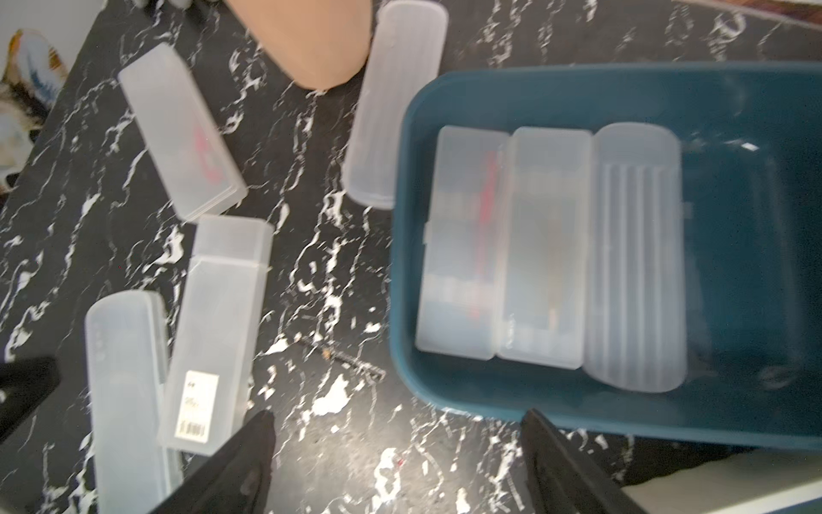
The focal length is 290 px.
(1) The blue storage box near (623, 78), left or right of the fingertips, and how much? A rough figure will do.
Solution: right by 18 centimetres
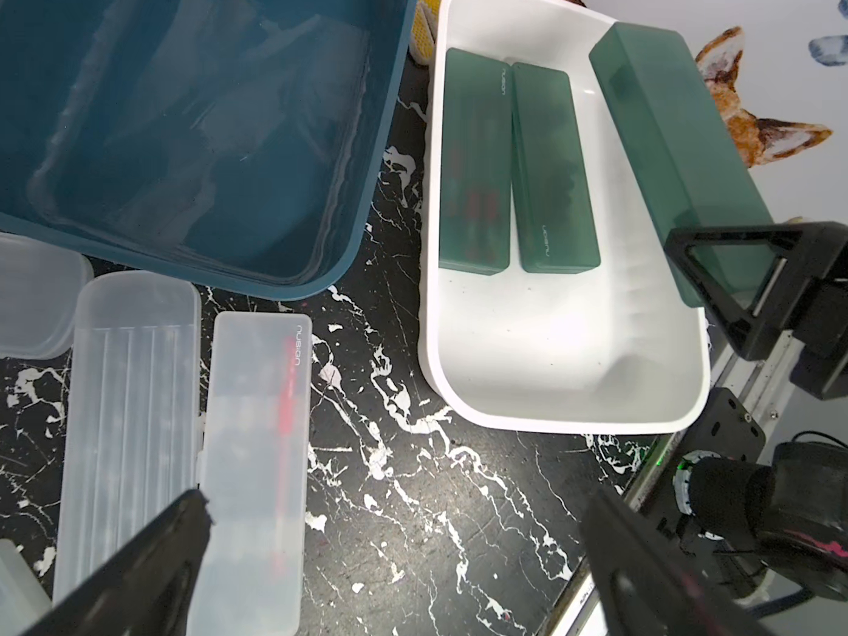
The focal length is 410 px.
(2) The dark blue box near (20, 20), left or right of the fingertips, and how much? A rough figure will do.
Solution: left by 24 centimetres
